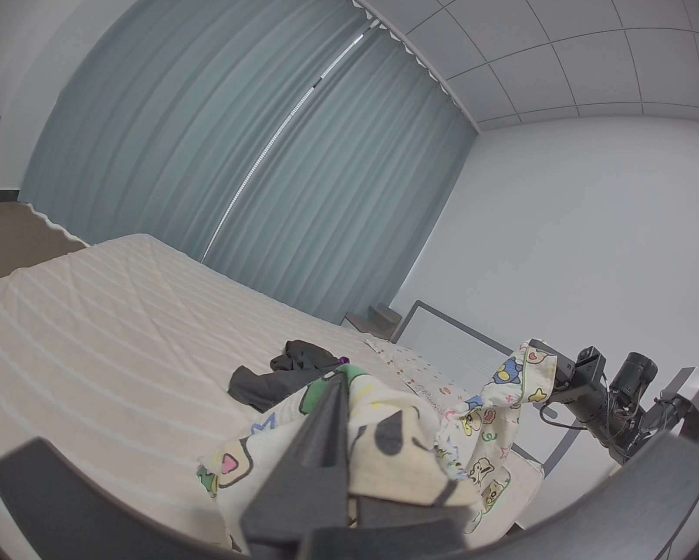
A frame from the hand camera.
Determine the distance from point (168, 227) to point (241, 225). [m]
Best guess: 0.50 m.
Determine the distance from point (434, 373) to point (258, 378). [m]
Best guess: 1.14 m.
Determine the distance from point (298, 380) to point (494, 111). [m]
Best guess: 2.78 m.
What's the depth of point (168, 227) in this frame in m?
It's 1.21 m away.
